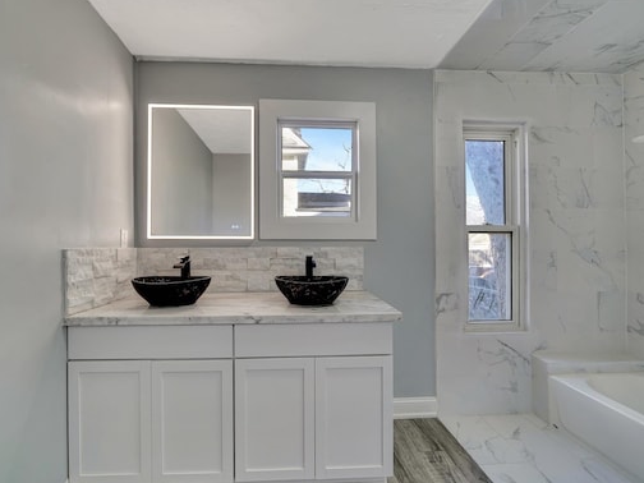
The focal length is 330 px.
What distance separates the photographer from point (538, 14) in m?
1.86

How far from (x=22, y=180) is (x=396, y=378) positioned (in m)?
2.33

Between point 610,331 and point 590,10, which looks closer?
point 590,10

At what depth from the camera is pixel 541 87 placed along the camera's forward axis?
250 centimetres

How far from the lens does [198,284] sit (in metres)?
1.72

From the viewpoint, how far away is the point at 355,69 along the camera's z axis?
7.61 ft

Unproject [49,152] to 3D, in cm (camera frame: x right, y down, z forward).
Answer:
(-115, -37, 131)

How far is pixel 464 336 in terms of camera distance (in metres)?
2.42

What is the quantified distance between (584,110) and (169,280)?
10.3 feet

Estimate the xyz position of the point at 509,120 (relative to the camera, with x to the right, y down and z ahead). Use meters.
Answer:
(1.34, -0.87, 2.48)

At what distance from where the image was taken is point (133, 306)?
1.68 m

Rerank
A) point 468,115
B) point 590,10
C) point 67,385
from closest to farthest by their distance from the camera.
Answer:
point 67,385 → point 590,10 → point 468,115

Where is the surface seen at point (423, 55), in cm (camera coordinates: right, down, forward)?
(66, -122, 222)

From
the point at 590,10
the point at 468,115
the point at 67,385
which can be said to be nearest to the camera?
the point at 67,385

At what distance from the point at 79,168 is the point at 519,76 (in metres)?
2.89

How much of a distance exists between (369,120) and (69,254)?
1.95 metres

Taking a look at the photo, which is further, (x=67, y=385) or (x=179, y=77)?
(x=179, y=77)

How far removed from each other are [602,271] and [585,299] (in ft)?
0.78

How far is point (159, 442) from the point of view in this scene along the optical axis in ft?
4.87

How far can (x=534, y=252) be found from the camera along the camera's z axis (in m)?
2.50

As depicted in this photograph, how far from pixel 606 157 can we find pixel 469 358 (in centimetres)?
177

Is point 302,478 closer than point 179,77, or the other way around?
point 302,478

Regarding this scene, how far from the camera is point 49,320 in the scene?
132 centimetres
